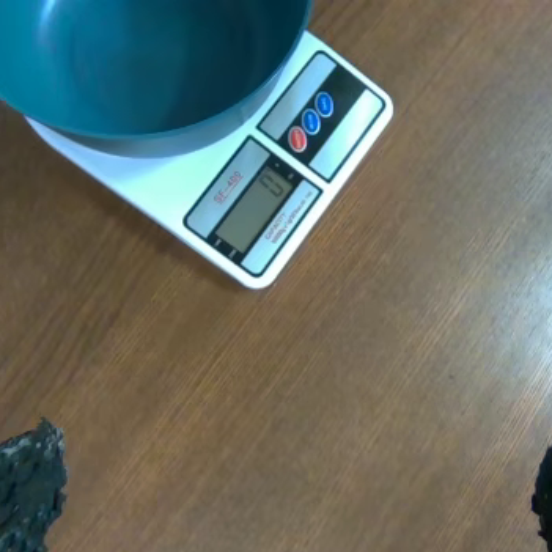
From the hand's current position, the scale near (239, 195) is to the left.
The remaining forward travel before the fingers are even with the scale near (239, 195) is 22.2 centimeters.
